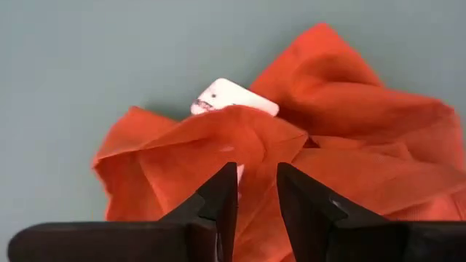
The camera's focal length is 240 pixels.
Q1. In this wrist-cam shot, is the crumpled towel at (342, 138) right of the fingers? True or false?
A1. True

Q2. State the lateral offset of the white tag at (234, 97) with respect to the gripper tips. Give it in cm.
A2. Left 1.1cm

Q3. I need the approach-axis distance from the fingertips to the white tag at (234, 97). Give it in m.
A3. 0.062m

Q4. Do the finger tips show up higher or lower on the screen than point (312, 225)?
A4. Higher

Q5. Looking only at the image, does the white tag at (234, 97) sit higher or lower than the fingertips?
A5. Higher

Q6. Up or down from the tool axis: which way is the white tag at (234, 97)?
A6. Up

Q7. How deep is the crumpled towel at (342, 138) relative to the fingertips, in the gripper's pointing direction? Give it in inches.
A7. 1.7in

